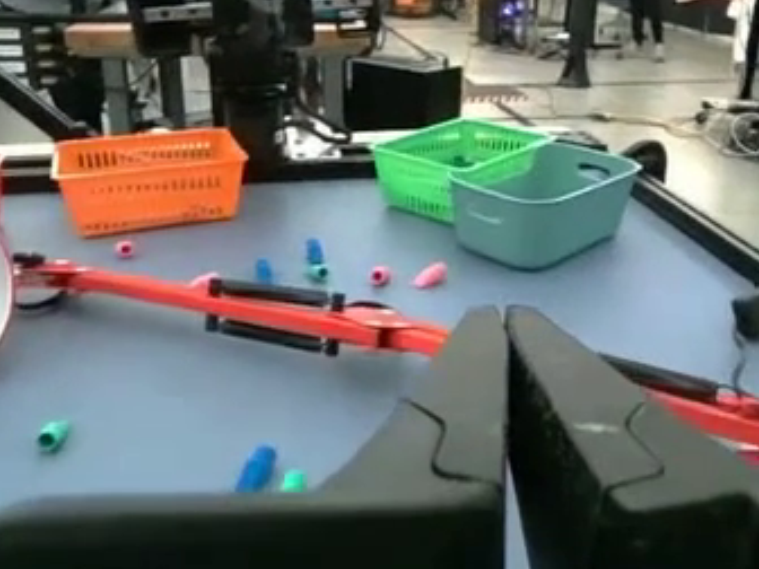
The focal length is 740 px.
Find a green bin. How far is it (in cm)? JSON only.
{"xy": [416, 184], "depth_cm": 63.9}
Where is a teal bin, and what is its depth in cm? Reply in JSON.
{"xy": [536, 217], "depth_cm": 52.8}
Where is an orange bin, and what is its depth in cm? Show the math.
Position in the image: (141, 181)
Opposite edges: (61, 190), (243, 172)
Span in the image = √((243 − 61)² + (190 − 172)²) = 183 px
Real span ≈ 14.1 cm
Depth = focal length × real span ÷ span in the image = 740 × 14.1 ÷ 183 = 57.0 cm
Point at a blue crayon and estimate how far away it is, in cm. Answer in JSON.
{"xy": [256, 475], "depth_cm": 32.9}
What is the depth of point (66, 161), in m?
0.65
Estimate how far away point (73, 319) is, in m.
0.47
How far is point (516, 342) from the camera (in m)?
0.09
